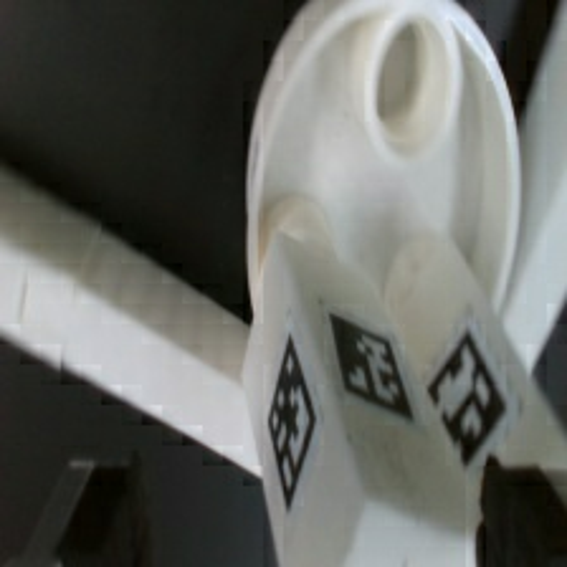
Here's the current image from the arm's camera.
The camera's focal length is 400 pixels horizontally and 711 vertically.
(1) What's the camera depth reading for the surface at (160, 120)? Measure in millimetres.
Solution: About 157 millimeters
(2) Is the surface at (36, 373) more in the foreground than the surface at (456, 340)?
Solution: Nope
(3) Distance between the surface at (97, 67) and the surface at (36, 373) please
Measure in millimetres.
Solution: About 84 millimeters
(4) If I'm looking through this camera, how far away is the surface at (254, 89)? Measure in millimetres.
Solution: About 157 millimeters
